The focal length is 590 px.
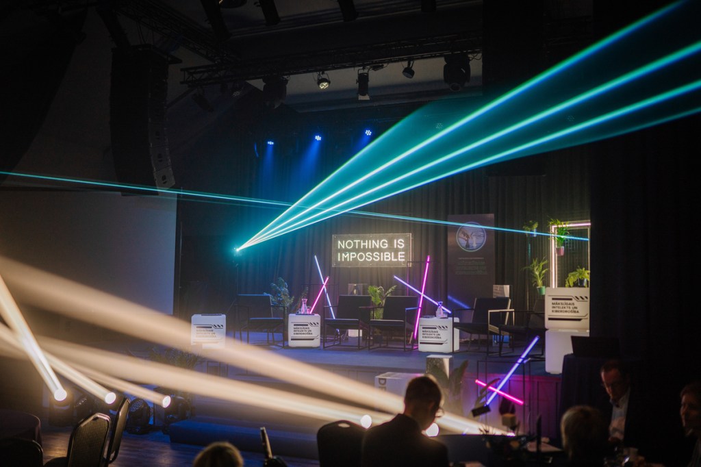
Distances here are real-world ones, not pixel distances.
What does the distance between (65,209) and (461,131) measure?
19.8ft

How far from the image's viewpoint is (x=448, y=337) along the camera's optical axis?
800cm

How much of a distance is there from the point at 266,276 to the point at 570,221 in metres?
5.99

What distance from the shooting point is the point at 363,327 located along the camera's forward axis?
8594 millimetres

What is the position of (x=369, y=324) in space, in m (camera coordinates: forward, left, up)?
(8.56, -0.27, -1.31)

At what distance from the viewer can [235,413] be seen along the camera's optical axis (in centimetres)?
614

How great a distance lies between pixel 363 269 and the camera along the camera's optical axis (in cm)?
1127

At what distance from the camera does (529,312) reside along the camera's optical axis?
737 centimetres

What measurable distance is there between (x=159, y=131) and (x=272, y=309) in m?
4.72

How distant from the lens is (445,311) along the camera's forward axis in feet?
29.6

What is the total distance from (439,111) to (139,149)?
16.9 ft

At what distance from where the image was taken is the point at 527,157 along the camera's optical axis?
465cm

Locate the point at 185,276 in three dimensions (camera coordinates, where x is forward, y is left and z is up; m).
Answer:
(11.16, 3.12, -0.81)

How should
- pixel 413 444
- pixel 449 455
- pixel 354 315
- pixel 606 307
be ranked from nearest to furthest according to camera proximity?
pixel 413 444, pixel 449 455, pixel 606 307, pixel 354 315

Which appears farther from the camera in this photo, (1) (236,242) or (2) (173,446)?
(1) (236,242)

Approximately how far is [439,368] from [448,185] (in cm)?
555

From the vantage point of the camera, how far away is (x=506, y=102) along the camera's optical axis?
587 cm

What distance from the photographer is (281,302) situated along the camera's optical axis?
9.83 metres

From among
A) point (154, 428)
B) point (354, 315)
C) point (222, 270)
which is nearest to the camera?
point (154, 428)

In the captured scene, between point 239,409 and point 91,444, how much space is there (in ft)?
9.56

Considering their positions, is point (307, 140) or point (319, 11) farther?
point (307, 140)

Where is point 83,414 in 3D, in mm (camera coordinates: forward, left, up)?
(6301, 2842, -1930)

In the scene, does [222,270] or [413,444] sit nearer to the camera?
[413,444]
